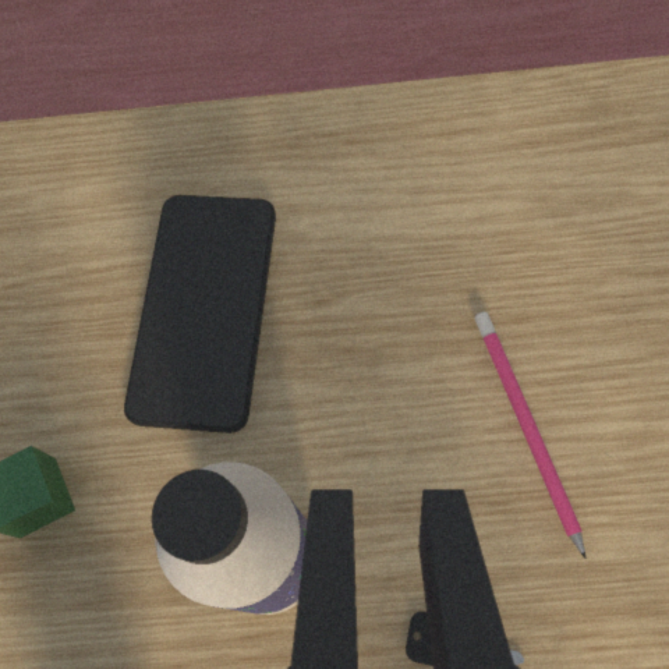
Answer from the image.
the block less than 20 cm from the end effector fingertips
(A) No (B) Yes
(A) No
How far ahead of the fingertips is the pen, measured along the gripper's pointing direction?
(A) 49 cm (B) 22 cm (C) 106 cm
(B) 22 cm
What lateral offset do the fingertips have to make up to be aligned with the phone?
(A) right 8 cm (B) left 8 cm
(B) left 8 cm
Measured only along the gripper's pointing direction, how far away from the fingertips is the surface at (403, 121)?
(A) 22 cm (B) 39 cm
(B) 39 cm
